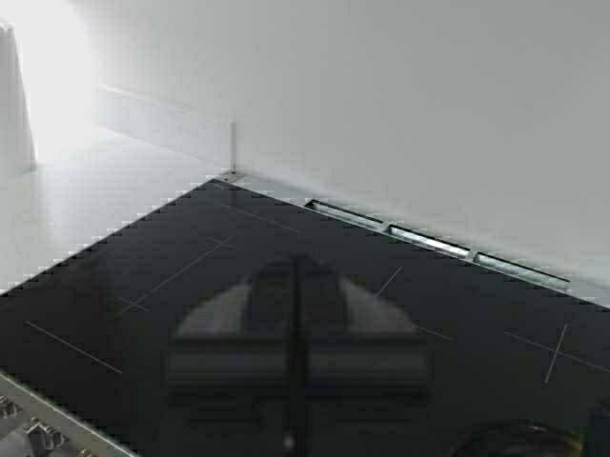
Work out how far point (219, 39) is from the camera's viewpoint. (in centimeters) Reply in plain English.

Point (219, 39) lies at roughly 104.7 cm from the camera.

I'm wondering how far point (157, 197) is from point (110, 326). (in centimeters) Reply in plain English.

The distance separating point (110, 326) and point (157, 197) is roughly 34.8 cm.

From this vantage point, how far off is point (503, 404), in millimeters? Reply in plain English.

Point (503, 404) has a depth from the camera of 677 mm.

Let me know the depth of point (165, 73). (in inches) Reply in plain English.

Relative to the camera, point (165, 73) sits at a depth of 45.2 in.

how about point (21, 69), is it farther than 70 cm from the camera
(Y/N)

Y

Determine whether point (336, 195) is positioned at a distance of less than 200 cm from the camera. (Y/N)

Y

